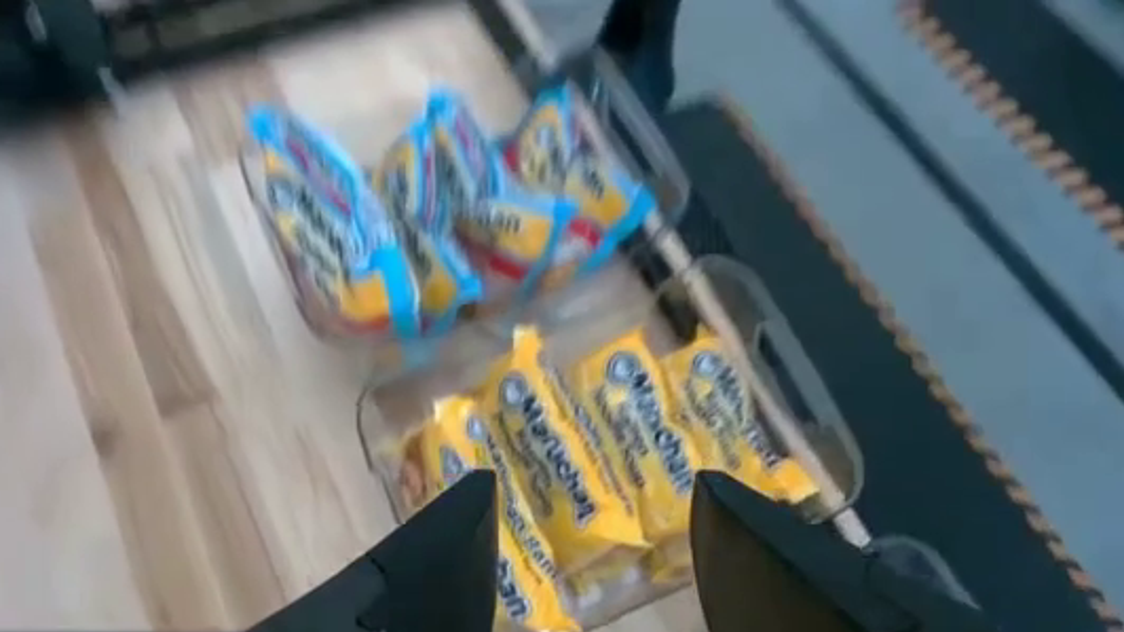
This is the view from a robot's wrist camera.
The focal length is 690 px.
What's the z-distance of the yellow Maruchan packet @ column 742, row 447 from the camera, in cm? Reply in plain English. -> The yellow Maruchan packet @ column 742, row 447 is at a depth of 42.3 centimetres.
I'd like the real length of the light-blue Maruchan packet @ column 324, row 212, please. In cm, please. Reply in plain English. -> The longest side of the light-blue Maruchan packet @ column 324, row 212 is approximately 14.9 centimetres.
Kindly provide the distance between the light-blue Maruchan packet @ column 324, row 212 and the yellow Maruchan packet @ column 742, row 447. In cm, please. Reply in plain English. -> The yellow Maruchan packet @ column 742, row 447 lies at a distance from the light-blue Maruchan packet @ column 324, row 212 of about 28.7 centimetres.
